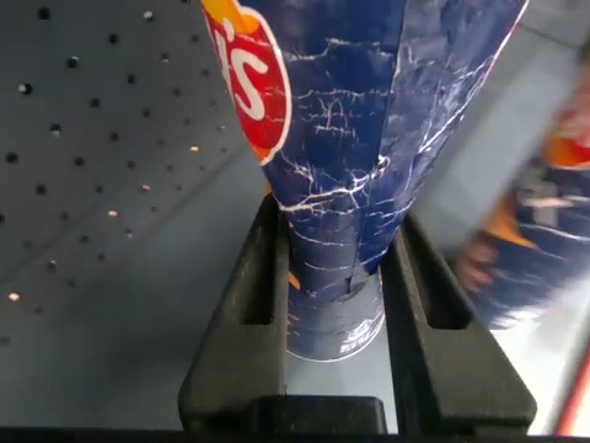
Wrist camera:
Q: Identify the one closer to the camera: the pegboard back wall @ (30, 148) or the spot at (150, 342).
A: The pegboard back wall @ (30, 148) is in front.
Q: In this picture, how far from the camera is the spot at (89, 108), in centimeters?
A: Approximately 21.5 cm.
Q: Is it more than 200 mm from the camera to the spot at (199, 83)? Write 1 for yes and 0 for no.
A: 1
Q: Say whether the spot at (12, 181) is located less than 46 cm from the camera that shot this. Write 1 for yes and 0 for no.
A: 1
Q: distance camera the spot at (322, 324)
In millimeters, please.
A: Looks like 122 mm.
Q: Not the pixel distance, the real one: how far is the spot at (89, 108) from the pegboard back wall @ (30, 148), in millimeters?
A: Somewhere around 35 mm.
